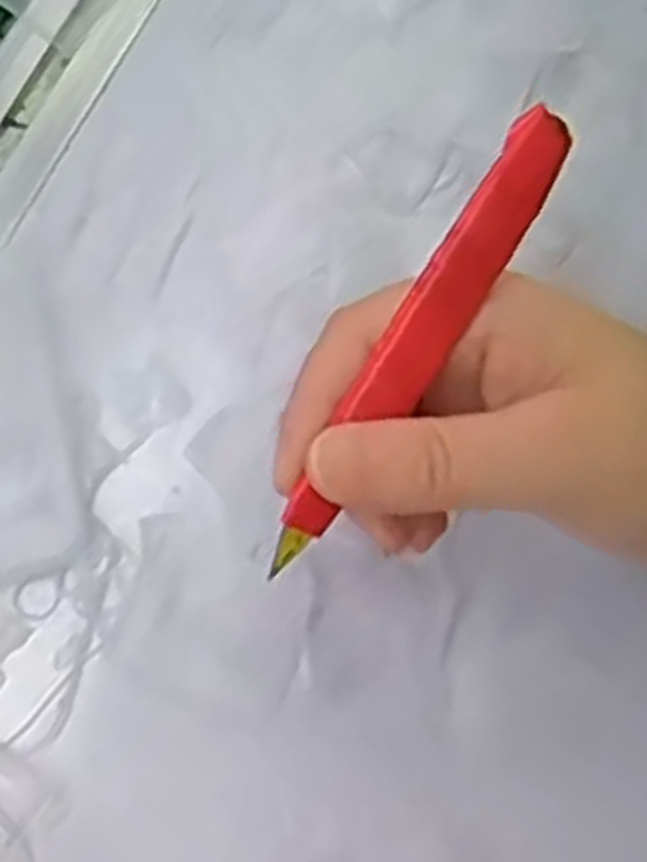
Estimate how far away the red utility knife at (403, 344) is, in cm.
26.1
